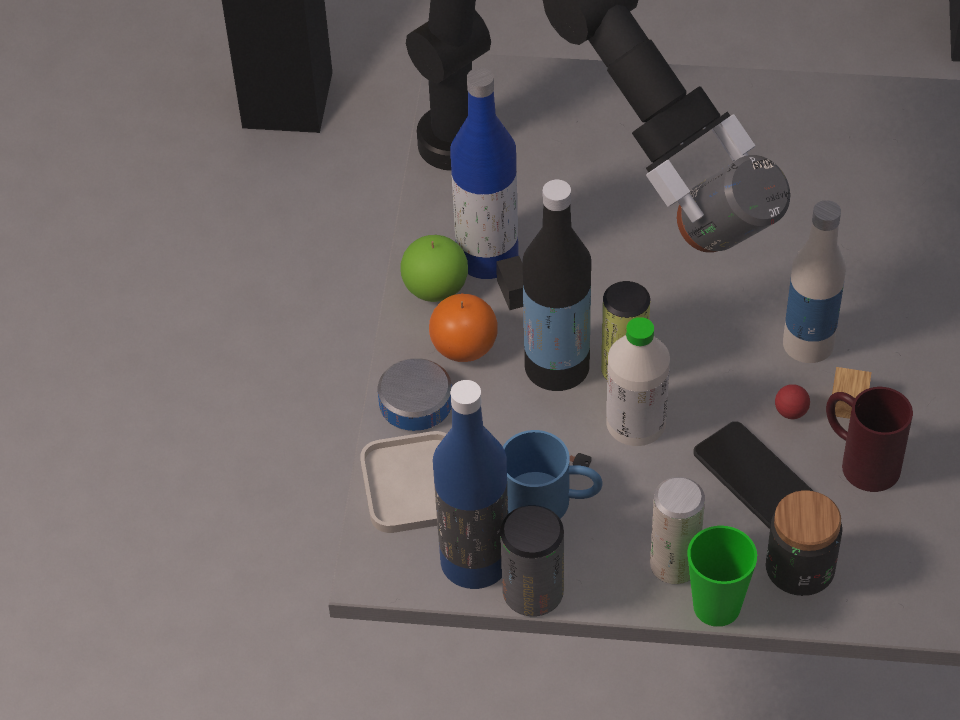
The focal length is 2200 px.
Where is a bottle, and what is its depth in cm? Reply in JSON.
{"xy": [637, 385], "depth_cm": 240.8}
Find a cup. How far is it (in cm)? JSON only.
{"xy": [720, 573], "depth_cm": 235.5}
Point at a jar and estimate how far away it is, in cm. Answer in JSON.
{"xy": [804, 543], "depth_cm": 228.8}
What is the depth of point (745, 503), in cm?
243.6
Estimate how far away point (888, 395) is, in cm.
240.8
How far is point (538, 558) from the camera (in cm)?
226.7
